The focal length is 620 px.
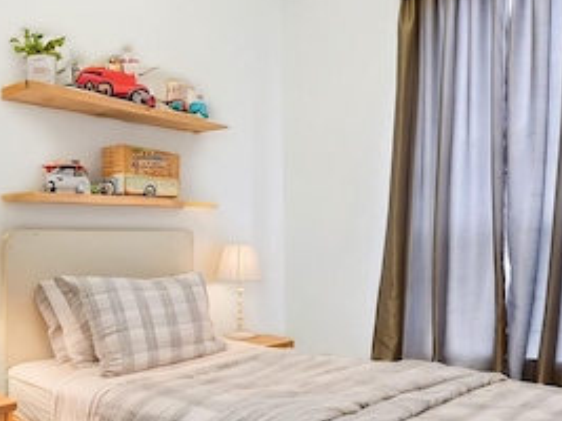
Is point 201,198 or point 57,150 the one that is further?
point 201,198

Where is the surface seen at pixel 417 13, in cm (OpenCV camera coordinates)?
(70, -106, 371)

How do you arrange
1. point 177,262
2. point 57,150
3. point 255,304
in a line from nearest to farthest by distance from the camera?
point 57,150, point 177,262, point 255,304

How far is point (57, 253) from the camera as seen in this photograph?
9.00 feet

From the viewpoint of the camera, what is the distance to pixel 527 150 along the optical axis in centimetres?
328

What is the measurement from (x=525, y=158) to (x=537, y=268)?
1.72 ft

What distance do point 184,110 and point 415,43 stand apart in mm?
1329

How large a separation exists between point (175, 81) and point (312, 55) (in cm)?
105

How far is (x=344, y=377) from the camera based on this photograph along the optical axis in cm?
231

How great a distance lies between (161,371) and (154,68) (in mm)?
1603

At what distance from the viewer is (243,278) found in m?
3.54

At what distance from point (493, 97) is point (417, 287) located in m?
1.04

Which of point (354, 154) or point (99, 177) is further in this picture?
point (354, 154)

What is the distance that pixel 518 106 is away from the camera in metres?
3.31

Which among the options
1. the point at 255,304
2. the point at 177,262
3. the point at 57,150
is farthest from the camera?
the point at 255,304

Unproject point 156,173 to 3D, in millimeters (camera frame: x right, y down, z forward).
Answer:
(-647, -186, 3140)

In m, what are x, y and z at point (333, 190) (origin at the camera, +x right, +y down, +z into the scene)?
(0.30, -0.11, 4.03)

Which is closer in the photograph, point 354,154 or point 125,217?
point 125,217

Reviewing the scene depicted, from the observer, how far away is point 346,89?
13.2ft

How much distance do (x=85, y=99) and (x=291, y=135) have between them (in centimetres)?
180

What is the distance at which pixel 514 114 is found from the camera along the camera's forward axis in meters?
3.32

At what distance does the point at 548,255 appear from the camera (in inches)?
125

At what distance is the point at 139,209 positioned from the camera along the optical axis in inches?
128
